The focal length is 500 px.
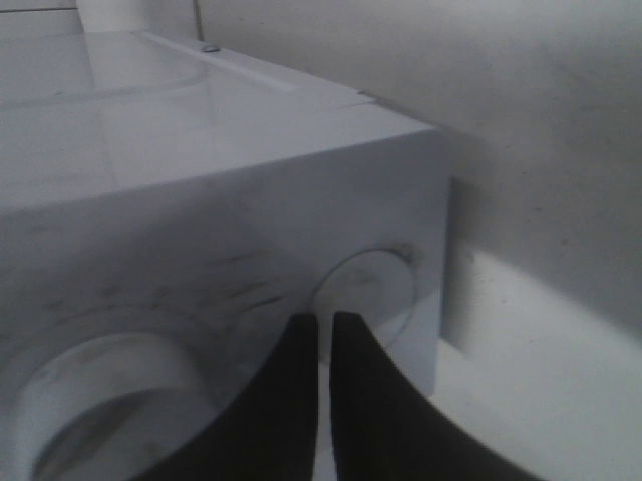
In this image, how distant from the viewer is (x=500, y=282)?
148 millimetres

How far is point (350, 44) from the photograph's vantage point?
7.30 inches

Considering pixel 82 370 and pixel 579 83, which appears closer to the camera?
pixel 82 370

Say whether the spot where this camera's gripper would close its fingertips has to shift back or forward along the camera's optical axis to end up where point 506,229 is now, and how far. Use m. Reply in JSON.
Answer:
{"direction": "forward", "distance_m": 0.021}

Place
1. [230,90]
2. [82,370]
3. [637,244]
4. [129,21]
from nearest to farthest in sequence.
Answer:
[82,370], [637,244], [230,90], [129,21]

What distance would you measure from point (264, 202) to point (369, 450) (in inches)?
2.16

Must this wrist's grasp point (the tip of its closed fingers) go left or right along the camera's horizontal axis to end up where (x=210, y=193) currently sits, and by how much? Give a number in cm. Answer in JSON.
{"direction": "left", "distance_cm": 2.2}

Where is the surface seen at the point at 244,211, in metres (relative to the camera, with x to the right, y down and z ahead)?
(-0.016, -0.002, 0.104)

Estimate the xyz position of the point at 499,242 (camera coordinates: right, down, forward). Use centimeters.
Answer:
(5.1, 0.6, 14.5)

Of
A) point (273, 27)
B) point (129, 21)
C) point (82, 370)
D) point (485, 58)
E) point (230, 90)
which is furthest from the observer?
point (129, 21)

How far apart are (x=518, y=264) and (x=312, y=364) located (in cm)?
7.4

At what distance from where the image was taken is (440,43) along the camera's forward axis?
0.146m

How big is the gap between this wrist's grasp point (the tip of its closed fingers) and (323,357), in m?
0.011

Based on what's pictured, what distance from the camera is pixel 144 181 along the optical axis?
0.308ft

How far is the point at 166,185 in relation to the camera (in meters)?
0.094

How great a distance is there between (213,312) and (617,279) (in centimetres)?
9.2

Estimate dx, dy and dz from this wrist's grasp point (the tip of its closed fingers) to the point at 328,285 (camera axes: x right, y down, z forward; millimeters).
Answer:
(2, -16, 2)

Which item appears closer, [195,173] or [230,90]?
[195,173]

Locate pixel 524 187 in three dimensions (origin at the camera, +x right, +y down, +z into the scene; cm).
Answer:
(5.3, -0.9, 13.2)

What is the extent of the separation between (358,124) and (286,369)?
65 mm

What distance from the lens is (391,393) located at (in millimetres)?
82

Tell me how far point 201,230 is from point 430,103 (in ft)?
0.292

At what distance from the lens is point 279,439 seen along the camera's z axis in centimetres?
6.9

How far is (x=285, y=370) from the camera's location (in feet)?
0.293

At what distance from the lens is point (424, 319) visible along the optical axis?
0.146 m

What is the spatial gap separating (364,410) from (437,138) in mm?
73

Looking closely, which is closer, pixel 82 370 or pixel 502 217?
pixel 82 370
